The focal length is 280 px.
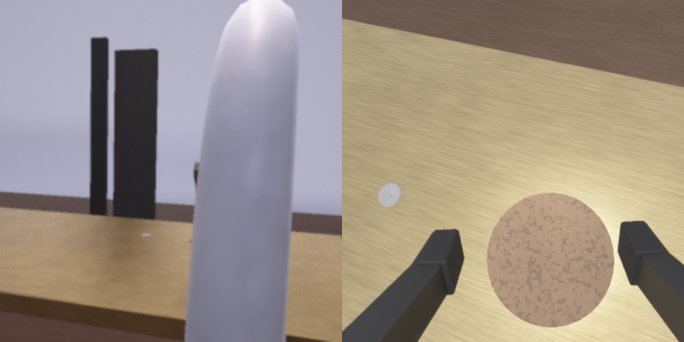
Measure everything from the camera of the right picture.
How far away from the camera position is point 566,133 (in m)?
0.236

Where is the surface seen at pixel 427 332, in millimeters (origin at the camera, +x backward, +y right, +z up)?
(-216, -63, -121)

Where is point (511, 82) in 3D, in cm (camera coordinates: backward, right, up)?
(-26.4, -0.1, 8.5)

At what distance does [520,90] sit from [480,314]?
7.51 inches

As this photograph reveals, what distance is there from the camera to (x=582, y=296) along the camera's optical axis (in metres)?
0.193

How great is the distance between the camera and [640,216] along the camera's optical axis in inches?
7.97

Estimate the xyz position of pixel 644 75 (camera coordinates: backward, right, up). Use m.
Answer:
(-0.971, 0.489, 0.353)

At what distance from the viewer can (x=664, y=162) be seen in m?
0.209

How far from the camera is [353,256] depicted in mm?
249

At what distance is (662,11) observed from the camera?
1.030 metres

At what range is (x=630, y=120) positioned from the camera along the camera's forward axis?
0.740 ft

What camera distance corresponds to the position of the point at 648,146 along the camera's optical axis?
0.216 metres

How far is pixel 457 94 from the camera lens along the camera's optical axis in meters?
0.273
